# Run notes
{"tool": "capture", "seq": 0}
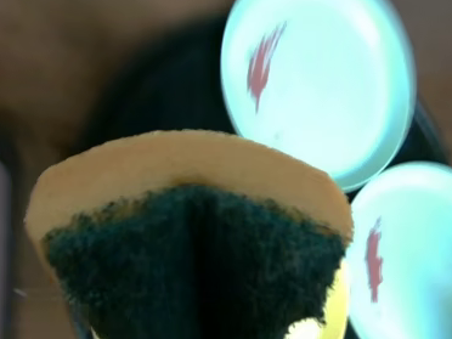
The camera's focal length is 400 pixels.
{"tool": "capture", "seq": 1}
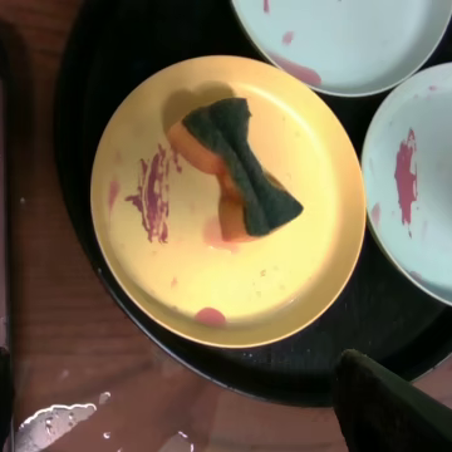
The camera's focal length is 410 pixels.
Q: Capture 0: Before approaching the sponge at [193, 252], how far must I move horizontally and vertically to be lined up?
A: left: 2mm and up: 33mm
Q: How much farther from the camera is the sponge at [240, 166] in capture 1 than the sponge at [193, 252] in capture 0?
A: 172mm
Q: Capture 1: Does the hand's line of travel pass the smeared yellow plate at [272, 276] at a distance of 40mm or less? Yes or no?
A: no
